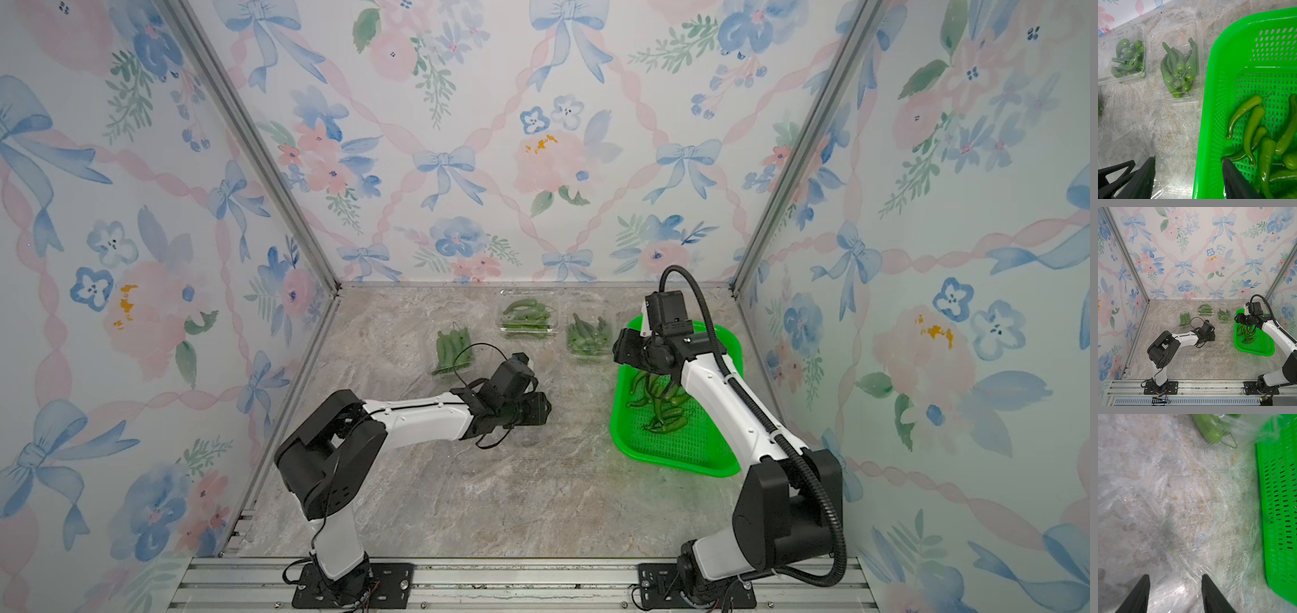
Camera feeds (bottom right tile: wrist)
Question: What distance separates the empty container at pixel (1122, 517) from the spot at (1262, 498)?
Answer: 23.7 centimetres

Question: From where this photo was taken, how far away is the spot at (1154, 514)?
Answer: 12.0 centimetres

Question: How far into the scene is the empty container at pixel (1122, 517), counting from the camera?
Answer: 10.0 centimetres

